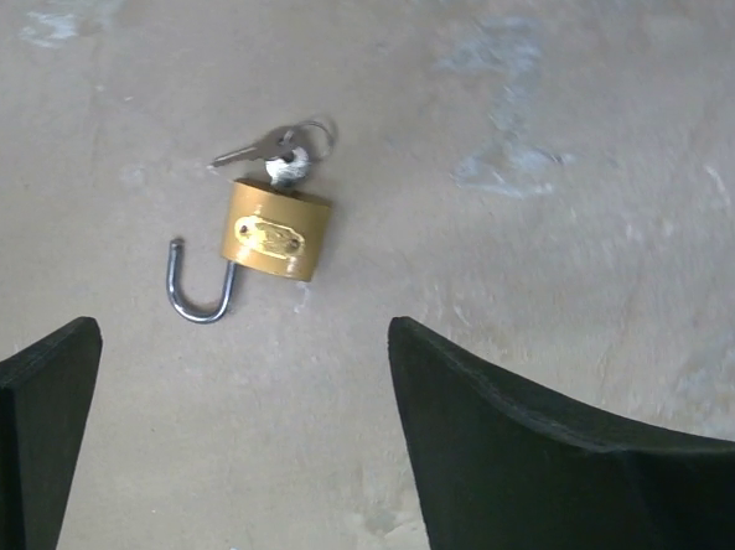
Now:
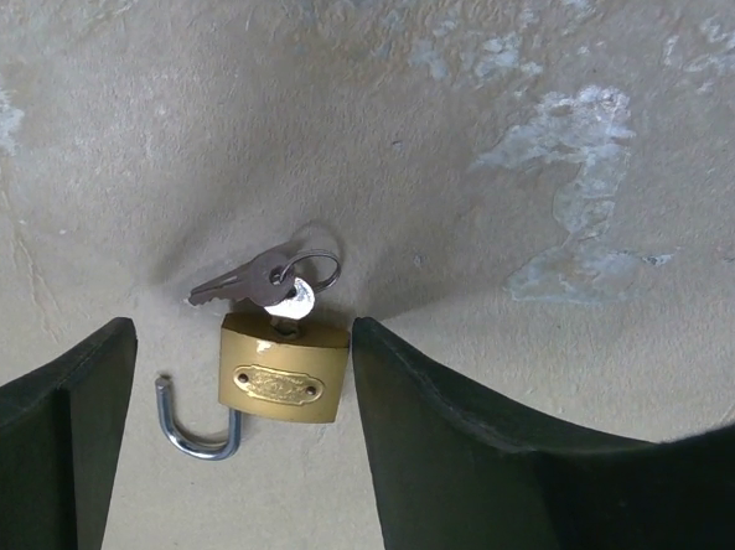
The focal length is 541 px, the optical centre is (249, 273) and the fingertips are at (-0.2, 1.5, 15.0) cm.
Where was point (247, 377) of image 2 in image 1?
[246, 228]
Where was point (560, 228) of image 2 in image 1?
[493, 125]
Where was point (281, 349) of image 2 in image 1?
[277, 201]
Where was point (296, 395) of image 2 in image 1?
[284, 248]
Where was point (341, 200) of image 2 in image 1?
[337, 88]
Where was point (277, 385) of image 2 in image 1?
[269, 236]
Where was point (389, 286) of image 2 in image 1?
[367, 165]
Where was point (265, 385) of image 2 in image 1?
[260, 236]
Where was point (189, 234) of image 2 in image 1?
[222, 108]
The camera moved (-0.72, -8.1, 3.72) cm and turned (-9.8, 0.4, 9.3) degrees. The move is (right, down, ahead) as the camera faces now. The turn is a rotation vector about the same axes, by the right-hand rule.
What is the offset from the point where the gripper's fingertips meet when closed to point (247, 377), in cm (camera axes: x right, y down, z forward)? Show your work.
Match in image 1: (246, 228)
Lens distortion: small
Without the rotation = (246, 228) rotated by (9.8, -0.4, -9.3) degrees = (227, 134)
Parallax in y = 134 − 377 = -243 px
Pixels from centre = 134 − 273 = -139 px
Depth = (focal length × move down − pixels from centre × move ahead) ÷ parallax = (541 × (-8.1) − (-139) × 3.72) ÷ (-243) = (-4382.1 − (-517.08)) ÷ (-243) = -3865.02 ÷ (-243) = 15.9 cm
Right of the camera = (x − centre x) × depth ÷ focal length = (247 − 249) × 15.9 ÷ 541 = -0.1 cm
Down from the camera = (y − centre y) × depth ÷ focal length = (377 − 273) × 15.9 ÷ 541 = 3.1 cm
Offset = (right, down, depth) − fingertips = (-0.1, 3.1, 15.9) − (-0.2, 1.5, 15.0) = (0.1, 1.6, 0.9) cm
Between the fingers? maybe
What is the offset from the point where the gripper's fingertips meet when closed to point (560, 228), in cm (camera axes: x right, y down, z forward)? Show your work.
Match in image 1: (493, 125)
Lens distortion: small
Without the rotation = (493, 125) rotated by (9.8, -0.4, -9.3) degrees = (469, -21)
Parallax in y = -21 − 228 = -249 px
Pixels from centre = -21 − 273 = -294 px
Depth = (focal length × move down − pixels from centre × move ahead) ÷ parallax = (541 × (-8.1) − (-294) × 3.72) ÷ (-249) = (-4382.1 − (-1093.68)) ÷ (-249) = -3288.42 ÷ (-249) = 13.2 cm
Right of the camera = (x − centre x) × depth ÷ focal length = (560 − 249) × 13.2 ÷ 541 = 7.6 cm
Down from the camera = (y − centre y) × depth ÷ focal length = (228 − 273) × 13.2 ÷ 541 = -1.1 cm
Offset = (right, down, depth) − fingertips = (7.6, -1.1, 13.2) − (-0.2, 1.5, 15.0) = (7.8, -2.6, -1.8) cm
Between the fingers? no
